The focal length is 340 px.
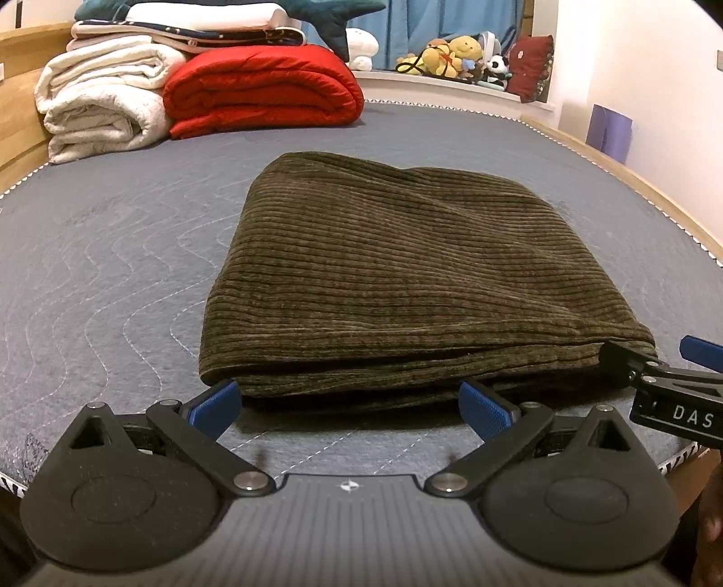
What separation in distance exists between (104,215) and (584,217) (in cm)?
84.2

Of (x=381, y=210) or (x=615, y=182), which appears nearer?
(x=381, y=210)

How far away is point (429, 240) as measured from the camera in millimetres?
249

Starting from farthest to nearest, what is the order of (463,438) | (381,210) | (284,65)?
1. (284,65)
2. (381,210)
3. (463,438)

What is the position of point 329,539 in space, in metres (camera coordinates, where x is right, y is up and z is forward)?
(-0.004, -0.039, 0.045)

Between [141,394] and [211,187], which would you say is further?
[211,187]

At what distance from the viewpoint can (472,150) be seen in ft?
2.465

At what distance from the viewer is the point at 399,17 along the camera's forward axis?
1.502m

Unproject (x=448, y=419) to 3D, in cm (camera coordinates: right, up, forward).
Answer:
(6.1, -7.6, 19.8)

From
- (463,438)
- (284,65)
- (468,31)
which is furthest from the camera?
(468,31)

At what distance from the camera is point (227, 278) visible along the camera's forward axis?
0.197 meters

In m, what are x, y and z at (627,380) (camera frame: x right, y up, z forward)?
(0.145, -0.042, 0.129)

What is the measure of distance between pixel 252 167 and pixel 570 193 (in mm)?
655

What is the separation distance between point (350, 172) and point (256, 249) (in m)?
0.136

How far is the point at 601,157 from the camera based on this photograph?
0.856 metres

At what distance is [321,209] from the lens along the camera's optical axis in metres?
0.241

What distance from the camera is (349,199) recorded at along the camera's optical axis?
0.844 feet

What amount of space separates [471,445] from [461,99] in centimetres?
158.0

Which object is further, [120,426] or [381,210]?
[381,210]

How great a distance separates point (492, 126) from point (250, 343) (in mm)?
1320

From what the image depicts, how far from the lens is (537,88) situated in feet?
3.901

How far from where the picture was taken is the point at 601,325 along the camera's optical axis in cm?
18.5

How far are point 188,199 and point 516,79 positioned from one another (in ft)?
5.399
